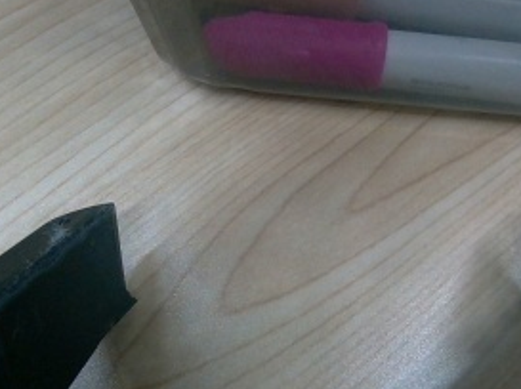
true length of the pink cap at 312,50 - 4.5 centimeters
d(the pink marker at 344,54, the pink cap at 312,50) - 0.8 centimeters
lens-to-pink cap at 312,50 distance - 10.4 centimeters
